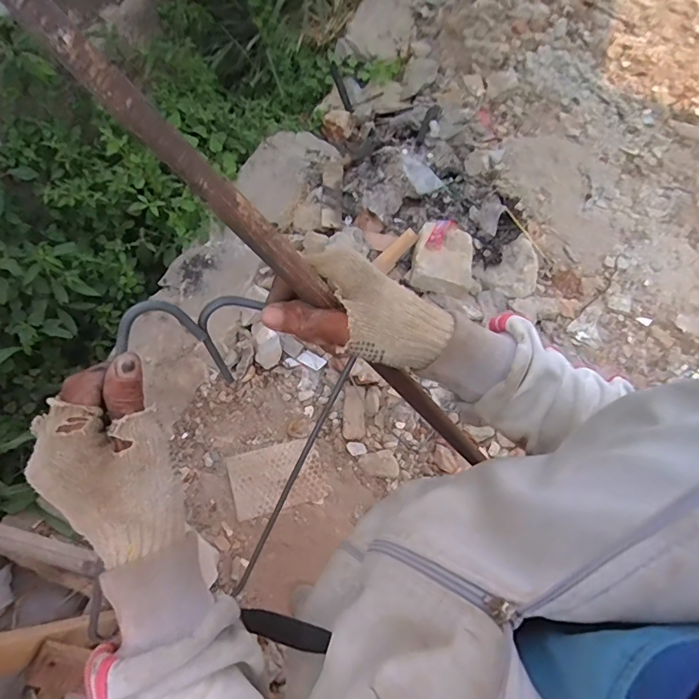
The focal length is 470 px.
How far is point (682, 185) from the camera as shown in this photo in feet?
7.610

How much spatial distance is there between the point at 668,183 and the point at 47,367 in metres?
2.917

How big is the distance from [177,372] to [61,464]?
1.334m

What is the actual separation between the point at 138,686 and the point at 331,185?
1.798 m

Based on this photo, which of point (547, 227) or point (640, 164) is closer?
point (547, 227)

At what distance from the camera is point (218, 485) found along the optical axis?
1408mm

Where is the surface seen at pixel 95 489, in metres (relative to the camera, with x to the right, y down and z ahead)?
(-0.152, 0.084, 0.281)

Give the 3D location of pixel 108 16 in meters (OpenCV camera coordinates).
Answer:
(-0.999, -1.379, 1.943)

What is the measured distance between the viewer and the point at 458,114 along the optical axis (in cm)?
207.0

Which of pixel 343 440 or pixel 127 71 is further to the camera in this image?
pixel 127 71

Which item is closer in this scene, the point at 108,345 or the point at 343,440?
the point at 343,440

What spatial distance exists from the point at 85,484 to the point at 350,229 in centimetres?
154.3

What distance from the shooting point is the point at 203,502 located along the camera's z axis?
1385mm

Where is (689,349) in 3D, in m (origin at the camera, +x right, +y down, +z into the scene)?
(1.311, 0.001, 1.811)

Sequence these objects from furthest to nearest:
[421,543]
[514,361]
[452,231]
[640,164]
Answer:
[640,164]
[452,231]
[514,361]
[421,543]

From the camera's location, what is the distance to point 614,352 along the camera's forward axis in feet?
5.793

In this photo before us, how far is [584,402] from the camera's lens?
1.214ft

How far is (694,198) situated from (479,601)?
2.797 metres

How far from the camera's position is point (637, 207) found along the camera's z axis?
2.170 m

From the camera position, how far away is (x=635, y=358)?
177.1 centimetres

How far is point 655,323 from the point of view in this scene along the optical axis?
185.6cm

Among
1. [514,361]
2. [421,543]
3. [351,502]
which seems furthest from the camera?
[351,502]

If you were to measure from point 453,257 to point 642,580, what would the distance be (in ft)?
5.230
